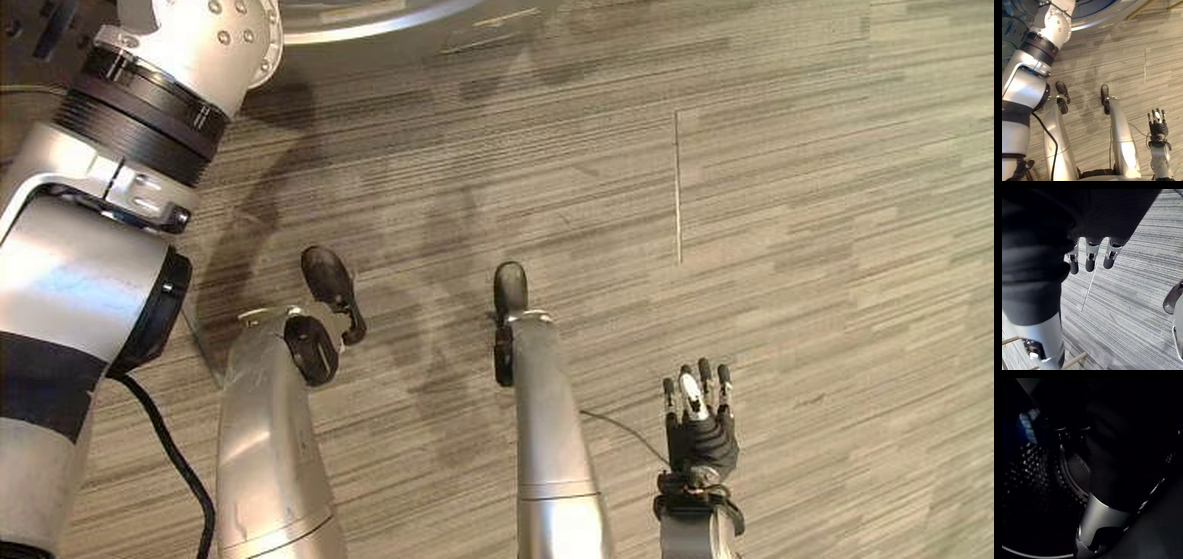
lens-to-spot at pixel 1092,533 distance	3.5 inches
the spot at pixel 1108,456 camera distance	2.8 inches
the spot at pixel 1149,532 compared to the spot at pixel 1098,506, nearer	the spot at pixel 1149,532
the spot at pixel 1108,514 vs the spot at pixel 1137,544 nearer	the spot at pixel 1137,544
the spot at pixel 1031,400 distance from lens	5.6 inches
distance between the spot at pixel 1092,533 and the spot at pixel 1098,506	0.9 inches
